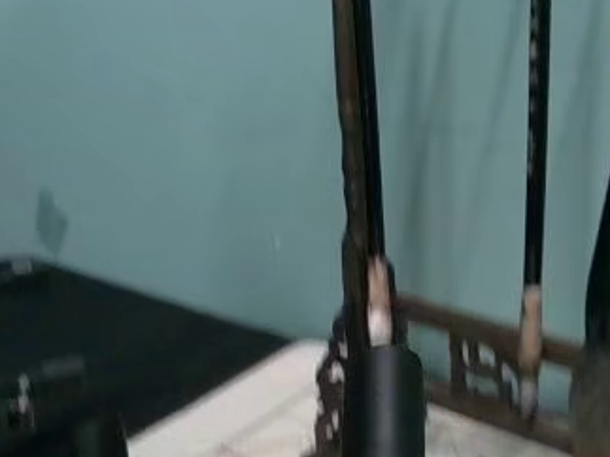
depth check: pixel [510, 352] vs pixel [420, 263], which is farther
pixel [420, 263]
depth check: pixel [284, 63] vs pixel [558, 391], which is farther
pixel [284, 63]
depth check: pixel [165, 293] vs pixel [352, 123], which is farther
pixel [165, 293]
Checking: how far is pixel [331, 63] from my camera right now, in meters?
0.497 meters
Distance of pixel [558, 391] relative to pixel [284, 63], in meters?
0.284 meters
